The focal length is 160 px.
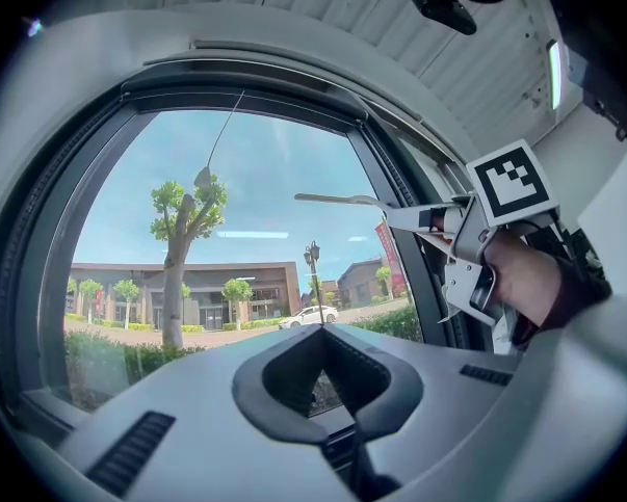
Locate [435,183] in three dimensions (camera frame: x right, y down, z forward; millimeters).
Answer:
(1165, -650, 1194)

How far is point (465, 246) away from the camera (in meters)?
0.101

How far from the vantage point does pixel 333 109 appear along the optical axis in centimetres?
40.0

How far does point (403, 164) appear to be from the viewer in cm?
35.4

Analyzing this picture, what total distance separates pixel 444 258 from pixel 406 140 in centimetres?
162.7

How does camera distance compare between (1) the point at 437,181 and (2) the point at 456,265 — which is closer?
(2) the point at 456,265

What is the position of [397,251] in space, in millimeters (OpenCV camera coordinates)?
(204, 0, 350)

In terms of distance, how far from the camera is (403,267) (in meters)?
0.336

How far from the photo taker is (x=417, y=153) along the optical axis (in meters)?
1.239

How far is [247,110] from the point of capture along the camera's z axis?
1.226 feet

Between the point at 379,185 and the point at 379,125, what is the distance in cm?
24.9

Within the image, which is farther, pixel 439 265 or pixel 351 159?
pixel 351 159

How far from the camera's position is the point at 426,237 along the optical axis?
166 mm

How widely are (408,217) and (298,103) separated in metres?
0.474

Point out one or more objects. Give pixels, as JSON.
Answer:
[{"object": "squeegee", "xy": [336, 201]}]

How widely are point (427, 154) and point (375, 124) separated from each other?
1507 mm

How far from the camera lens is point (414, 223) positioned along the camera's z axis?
16.3cm

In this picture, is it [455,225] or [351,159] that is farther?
[351,159]
